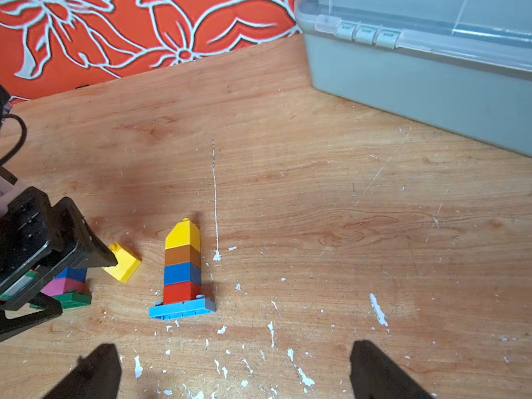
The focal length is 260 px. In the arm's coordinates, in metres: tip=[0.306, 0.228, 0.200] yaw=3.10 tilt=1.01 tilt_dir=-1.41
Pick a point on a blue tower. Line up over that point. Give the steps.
Blue tower: at (182, 269)
Spot straight below the gripper: (292, 362)
Gap right in the picture ~ -0.110 m
Gap up in the picture ~ 0.084 m
Picture right, in the arm's axes = (cos(yaw), sin(yaw)) = (cos(3.10), sin(3.10)) = (-0.999, 0.042)
Picture up, in the arm's axes = (-sin(yaw), cos(yaw)) = (-0.042, -0.999)
Move = gap right * picture right + gap up * picture up = -0.110 * (-0.999, 0.042) + 0.084 * (-0.042, -0.999) = (0.106, -0.089) m
Target = tip + move = (0.306, 0.228) + (0.106, -0.089) = (0.412, 0.139) m
Distance to move = sqrt(0.106**2 + (-0.089)**2) = 0.138 m
Lined up before moving (within 0.02 m)? 0.138 >= 0.02, so no
